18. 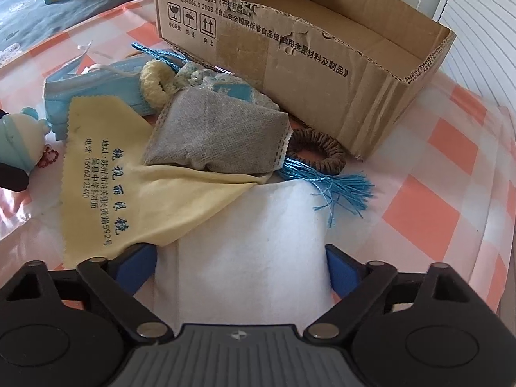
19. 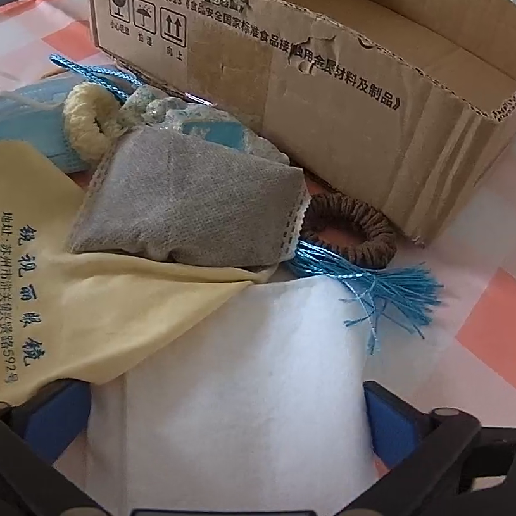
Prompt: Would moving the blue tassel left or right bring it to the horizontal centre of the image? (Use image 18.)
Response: left

